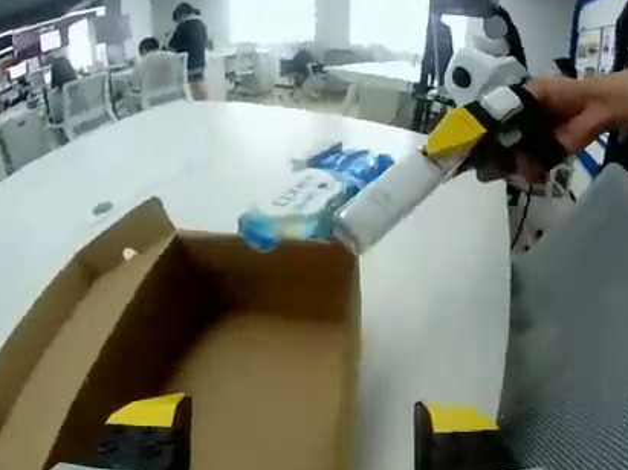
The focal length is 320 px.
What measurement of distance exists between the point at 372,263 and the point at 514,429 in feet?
0.796

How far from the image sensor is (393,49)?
4.333m

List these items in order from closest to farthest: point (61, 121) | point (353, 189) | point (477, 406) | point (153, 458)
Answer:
point (153, 458), point (477, 406), point (353, 189), point (61, 121)

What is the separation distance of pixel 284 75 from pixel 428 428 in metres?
5.054

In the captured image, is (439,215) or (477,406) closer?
(477,406)

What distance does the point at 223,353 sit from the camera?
0.851ft

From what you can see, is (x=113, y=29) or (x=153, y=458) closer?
(x=153, y=458)

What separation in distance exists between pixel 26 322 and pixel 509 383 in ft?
1.561

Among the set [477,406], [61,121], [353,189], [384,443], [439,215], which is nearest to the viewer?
[384,443]

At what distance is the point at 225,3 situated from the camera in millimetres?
4366

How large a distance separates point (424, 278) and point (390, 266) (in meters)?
0.043

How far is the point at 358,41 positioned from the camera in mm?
4401

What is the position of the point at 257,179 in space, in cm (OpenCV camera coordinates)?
(-9.5, -9.6, 54.0)

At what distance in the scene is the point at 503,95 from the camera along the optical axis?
200 millimetres

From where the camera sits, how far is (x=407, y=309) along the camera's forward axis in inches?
12.60

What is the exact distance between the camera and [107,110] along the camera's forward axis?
90.32 inches

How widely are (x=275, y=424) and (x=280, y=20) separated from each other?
560.5cm

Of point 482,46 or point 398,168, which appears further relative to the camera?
point 482,46

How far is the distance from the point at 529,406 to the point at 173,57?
11.070 feet

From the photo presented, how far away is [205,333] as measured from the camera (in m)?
0.275

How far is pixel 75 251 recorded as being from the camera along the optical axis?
0.364 meters

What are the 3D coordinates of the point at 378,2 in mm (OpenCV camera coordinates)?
(1027, -3606, 3967)

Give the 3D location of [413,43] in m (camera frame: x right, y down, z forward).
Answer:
(1.538, -2.960, 4.173)
